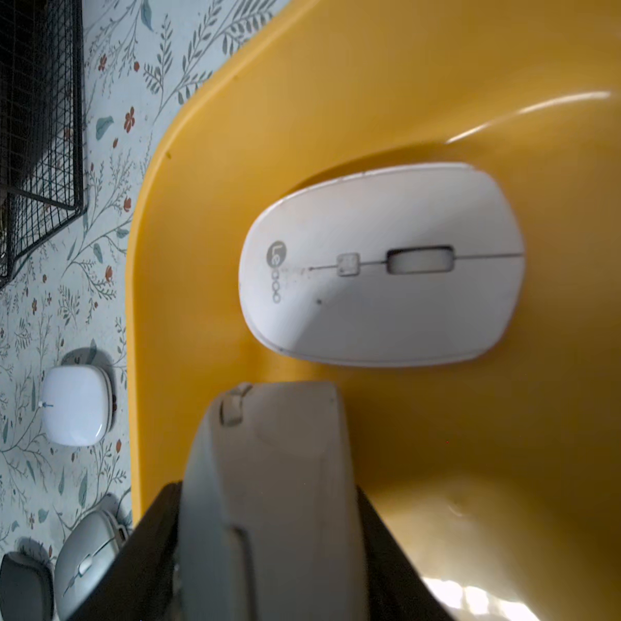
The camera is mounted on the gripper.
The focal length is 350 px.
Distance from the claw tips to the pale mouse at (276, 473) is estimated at 3.0 cm.
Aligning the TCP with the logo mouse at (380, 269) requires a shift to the right.
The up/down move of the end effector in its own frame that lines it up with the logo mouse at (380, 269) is 5.1 cm up.
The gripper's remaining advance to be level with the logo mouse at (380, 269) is 3.2 cm.
